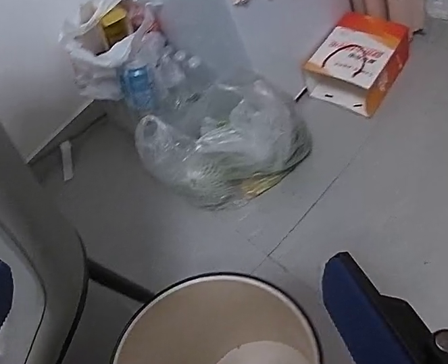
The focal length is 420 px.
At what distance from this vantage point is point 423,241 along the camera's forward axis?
812 mm

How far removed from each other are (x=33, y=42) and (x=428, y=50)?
3.873 ft

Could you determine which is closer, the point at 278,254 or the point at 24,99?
the point at 278,254

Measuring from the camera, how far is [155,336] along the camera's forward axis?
0.501 meters

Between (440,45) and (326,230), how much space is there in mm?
677

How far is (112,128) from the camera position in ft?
4.384

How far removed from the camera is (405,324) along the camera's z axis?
8.5cm

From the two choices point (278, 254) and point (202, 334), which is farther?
point (278, 254)

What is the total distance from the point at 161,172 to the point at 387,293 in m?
0.567

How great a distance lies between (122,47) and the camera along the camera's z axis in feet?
3.104

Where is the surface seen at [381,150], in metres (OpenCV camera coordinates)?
(0.388, -0.070, 0.968)

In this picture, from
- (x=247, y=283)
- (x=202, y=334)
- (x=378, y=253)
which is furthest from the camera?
(x=378, y=253)

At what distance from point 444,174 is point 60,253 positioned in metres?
0.820

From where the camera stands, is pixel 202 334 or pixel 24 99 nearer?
pixel 202 334

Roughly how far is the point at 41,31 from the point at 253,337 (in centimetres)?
102.5

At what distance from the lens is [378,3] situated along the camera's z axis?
1.053 metres

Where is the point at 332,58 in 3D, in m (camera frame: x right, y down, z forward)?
(0.293, -0.321, 1.042)

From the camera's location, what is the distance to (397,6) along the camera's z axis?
1018 millimetres

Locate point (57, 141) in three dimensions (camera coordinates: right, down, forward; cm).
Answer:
(-55.8, -13.1, 131.2)

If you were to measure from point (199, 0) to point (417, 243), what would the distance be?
0.716 m

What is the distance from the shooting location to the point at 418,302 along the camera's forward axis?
75.1 centimetres

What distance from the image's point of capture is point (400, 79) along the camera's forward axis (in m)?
1.063

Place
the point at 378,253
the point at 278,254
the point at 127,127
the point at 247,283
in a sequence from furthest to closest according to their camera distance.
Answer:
the point at 127,127 > the point at 278,254 > the point at 378,253 > the point at 247,283
